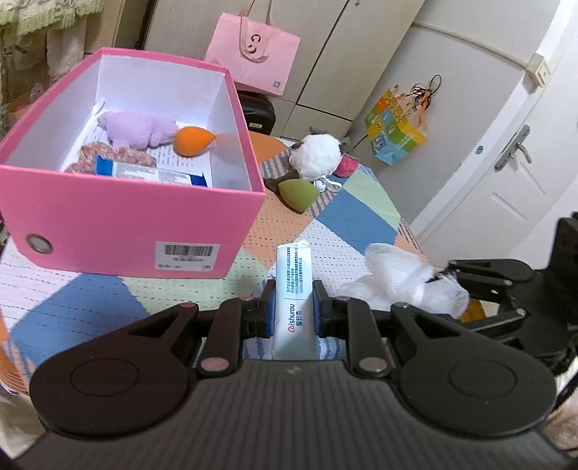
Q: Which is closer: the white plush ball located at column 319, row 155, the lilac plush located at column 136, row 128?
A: lilac plush
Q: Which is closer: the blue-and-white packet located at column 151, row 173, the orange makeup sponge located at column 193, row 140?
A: blue-and-white packet
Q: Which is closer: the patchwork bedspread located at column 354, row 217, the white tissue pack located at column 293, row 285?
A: white tissue pack
